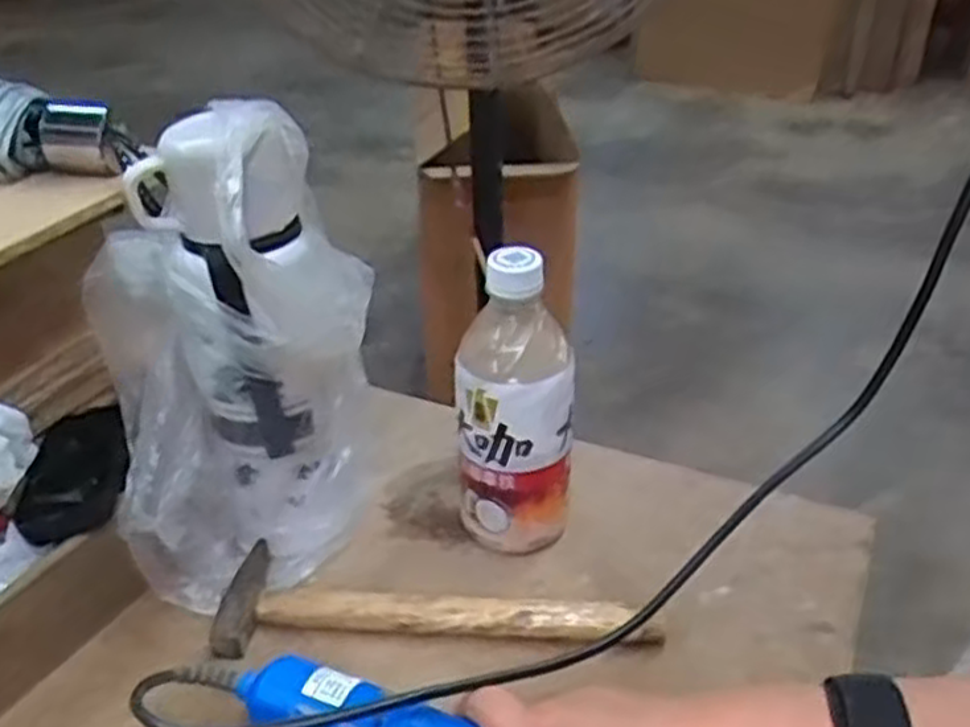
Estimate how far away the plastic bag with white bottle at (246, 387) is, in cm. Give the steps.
Opposite edges: (204, 107), (278, 589)
Real size across the view ~ 27.4 cm
Apparent size = sqrt((278 - 204)**2 + (589 - 107)**2) = 488 px
Focal length ~ 920 px
Depth = focal length * real size / apparent size = 920 * 27.4 / 488 = 51.7 cm
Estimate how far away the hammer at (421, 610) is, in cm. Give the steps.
Opposite edges: (211, 630), (634, 610)
Real size across the view ~ 24.0 cm
Apparent size = sqrt((634 - 211)**2 + (630 - 610)**2) = 423 px
Depth = focal length * real size / apparent size = 920 * 24.0 / 423 = 52.2 cm
